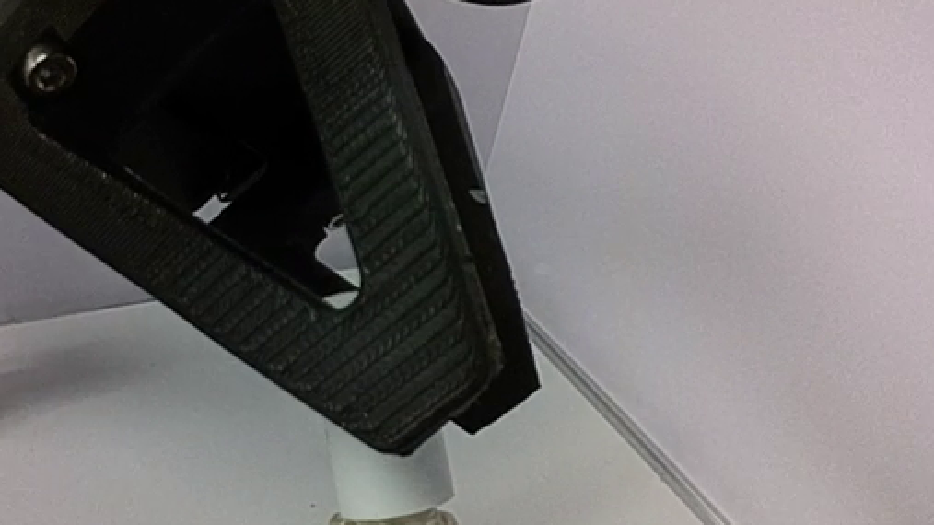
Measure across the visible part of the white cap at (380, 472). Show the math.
Real span: about 1.6 cm
Edges: (332, 472), (450, 472)
Span in pixels = 450 - 332 = 118 px
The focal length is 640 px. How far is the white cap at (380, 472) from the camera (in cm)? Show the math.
Depth = focal length * real span / span in pixels = 640 * 1.6 / 118 = 8.7 cm
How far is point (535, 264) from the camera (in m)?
0.883
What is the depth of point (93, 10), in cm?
7.0
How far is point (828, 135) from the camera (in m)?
0.492
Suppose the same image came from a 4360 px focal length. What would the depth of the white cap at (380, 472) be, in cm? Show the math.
Depth = focal length * real span / span in pixels = 4360 * 1.6 / 118 = 59.1 cm
